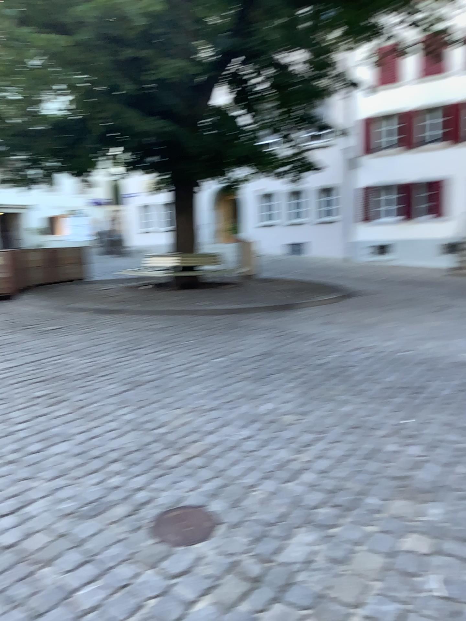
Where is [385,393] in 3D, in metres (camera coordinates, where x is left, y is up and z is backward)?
(-1.23, -0.71, -4.09)

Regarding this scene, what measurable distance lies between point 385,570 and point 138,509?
45.0 inches

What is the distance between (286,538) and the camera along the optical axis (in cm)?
220

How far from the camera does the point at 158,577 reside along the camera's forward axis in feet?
6.39

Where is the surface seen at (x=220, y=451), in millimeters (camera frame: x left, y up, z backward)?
(66, -882, -3070)

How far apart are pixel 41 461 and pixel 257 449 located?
126 centimetres

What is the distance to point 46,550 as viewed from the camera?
7.03 feet

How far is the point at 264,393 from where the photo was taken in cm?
414

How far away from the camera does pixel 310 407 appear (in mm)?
3785

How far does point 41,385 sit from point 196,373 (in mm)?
1336

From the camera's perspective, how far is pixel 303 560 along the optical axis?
206cm

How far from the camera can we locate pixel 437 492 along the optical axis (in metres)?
2.52

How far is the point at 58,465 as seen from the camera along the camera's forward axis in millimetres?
2906

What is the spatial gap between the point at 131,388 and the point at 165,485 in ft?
5.57

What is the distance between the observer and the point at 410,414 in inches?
141

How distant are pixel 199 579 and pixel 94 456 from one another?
1.30 meters

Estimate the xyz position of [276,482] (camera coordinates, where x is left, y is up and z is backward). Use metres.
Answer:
(-0.23, -0.93, -2.67)
